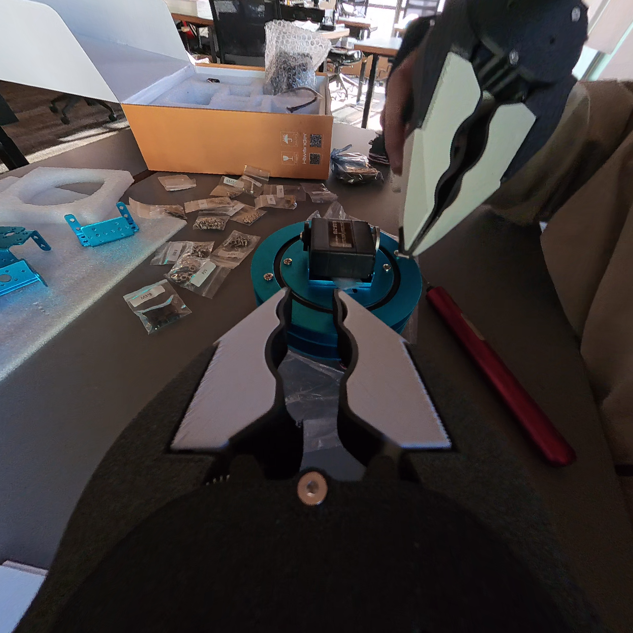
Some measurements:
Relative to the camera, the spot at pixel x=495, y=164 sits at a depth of 6.0 in.
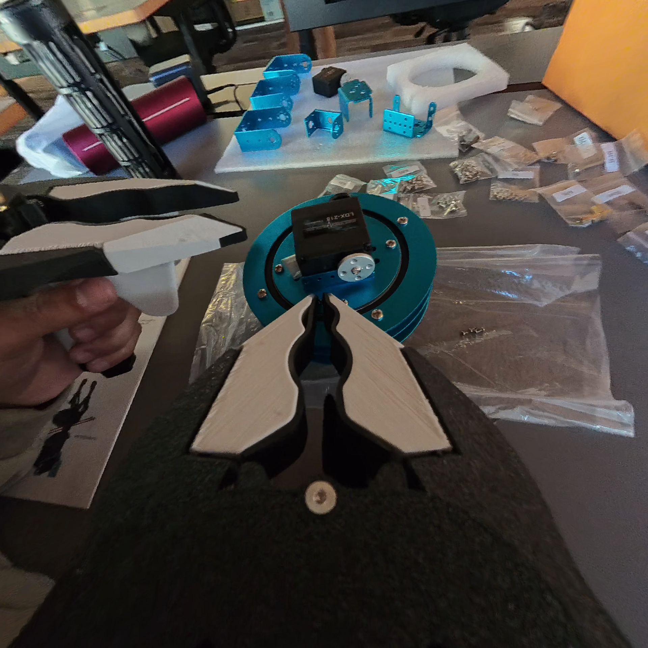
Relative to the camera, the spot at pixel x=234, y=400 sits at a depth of 3.0 in.
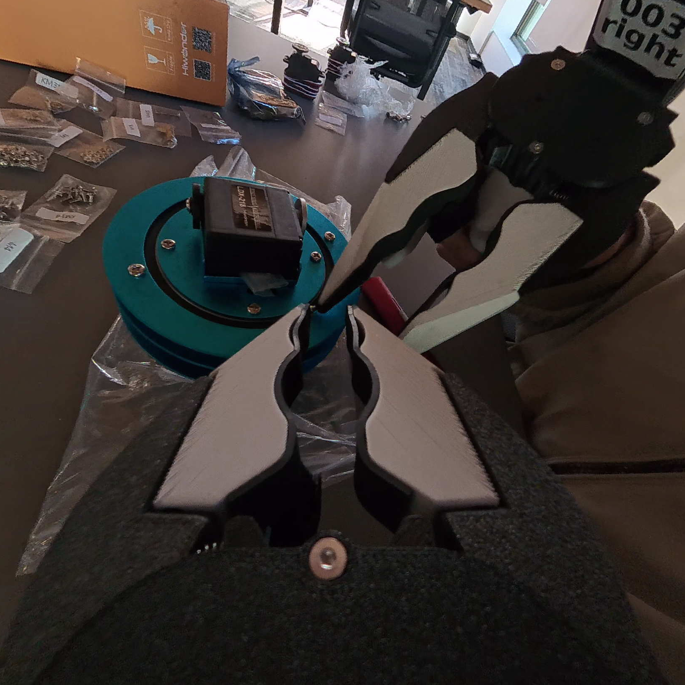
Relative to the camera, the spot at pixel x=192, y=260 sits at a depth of 5.9 in.
